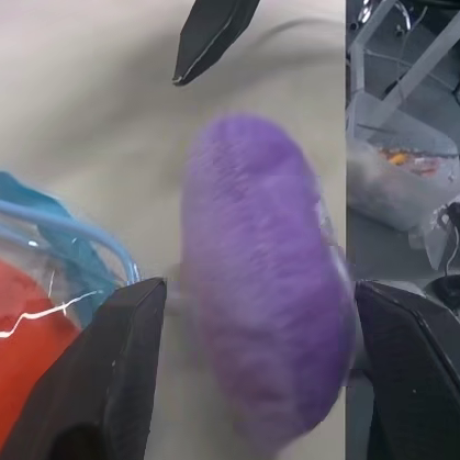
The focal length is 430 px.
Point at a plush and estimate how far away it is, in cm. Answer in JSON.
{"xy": [267, 320], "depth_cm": 9.4}
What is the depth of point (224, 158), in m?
0.113
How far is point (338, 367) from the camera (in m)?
0.096
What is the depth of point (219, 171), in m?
0.112
